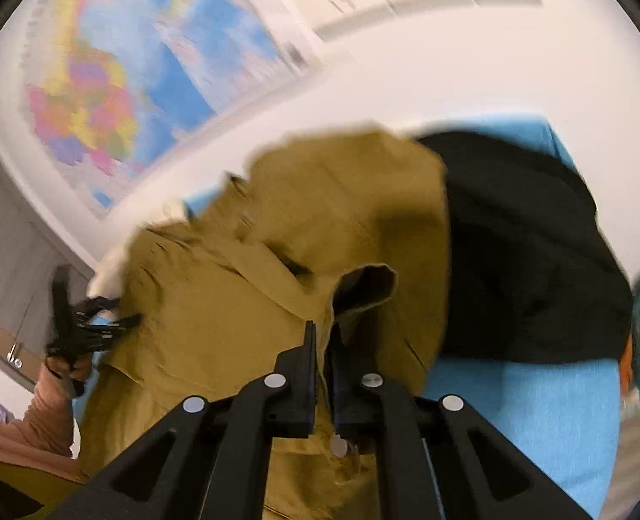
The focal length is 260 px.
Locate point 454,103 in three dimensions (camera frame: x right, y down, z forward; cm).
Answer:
(13.6, -15.7, 20.5)

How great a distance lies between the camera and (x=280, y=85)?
9.79 inches

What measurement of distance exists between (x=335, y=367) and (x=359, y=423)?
0.079 ft

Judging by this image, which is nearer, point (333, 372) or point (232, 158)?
point (333, 372)

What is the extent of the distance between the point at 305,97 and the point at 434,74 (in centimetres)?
14.3

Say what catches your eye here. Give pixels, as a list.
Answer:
- black garment [529,254]
- shirt [274,288]
- blue-covered table [529,416]

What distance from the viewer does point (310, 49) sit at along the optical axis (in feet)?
0.681

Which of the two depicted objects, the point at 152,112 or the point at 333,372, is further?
the point at 152,112

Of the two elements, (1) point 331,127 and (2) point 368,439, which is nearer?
(2) point 368,439

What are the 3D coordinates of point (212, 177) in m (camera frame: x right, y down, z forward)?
(-0.173, -0.135, 0.387)

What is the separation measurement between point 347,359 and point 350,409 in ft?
0.072

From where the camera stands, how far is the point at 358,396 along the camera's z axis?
72 mm

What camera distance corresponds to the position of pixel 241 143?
1.073ft

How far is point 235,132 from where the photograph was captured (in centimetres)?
31.5

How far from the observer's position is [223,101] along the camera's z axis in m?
0.276

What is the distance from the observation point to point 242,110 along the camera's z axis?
0.934ft

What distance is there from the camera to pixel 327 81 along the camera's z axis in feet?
0.767

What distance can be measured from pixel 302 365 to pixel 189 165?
1.354 ft
